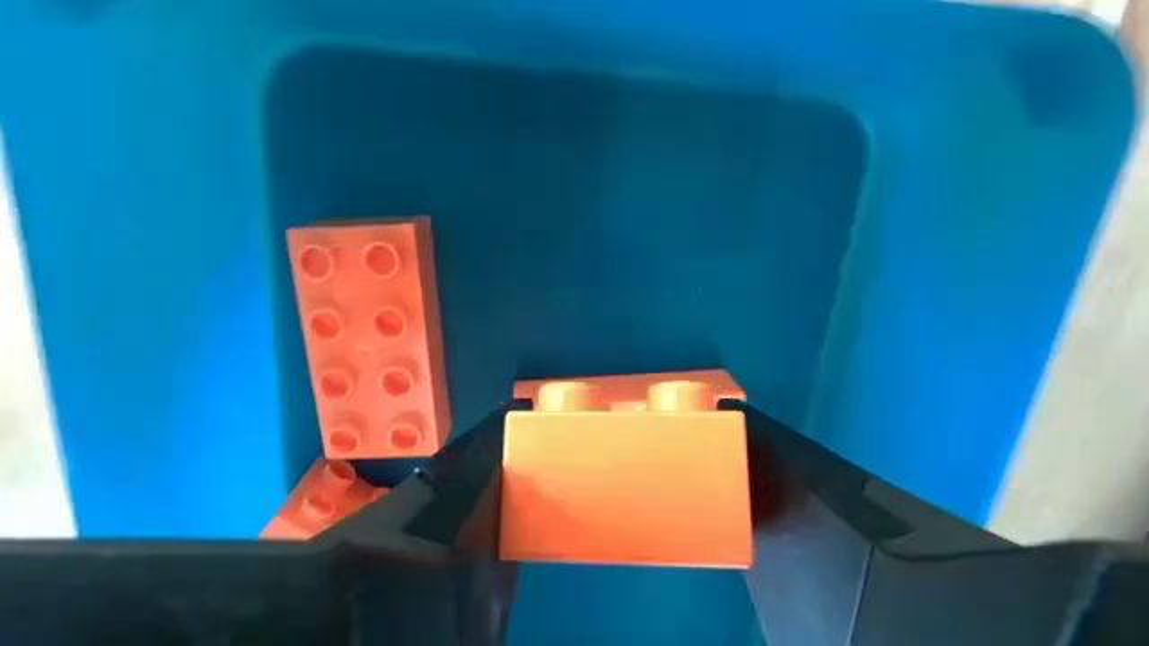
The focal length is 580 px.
Pulling a string tight with the orange block @ (625, 483) as the anchor and the longer orange brick @ (365, 336) as the far end, which way does it stretch in the image, right or left?
left
A hand sweeping in sideways from the right side of the frame would come level with which one first, the orange block @ (625, 483) or the longer orange brick @ (365, 336)?
the orange block
Considering only the orange block @ (625, 483) and the longer orange brick @ (365, 336), is the orange block @ (625, 483) in the background or the foreground?
the foreground
